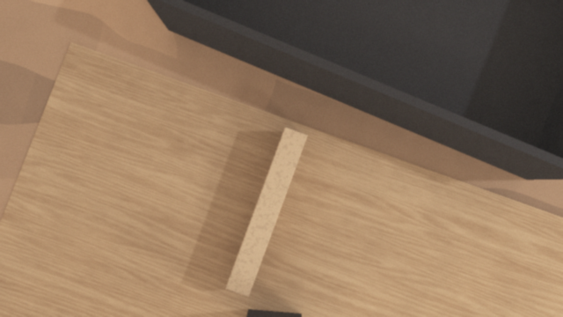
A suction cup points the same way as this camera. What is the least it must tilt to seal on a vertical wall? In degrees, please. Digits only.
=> 87
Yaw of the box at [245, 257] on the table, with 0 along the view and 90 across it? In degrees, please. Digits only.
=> 16
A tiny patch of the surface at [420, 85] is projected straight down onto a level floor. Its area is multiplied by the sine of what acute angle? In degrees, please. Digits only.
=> 90
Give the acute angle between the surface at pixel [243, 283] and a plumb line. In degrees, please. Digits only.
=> 90
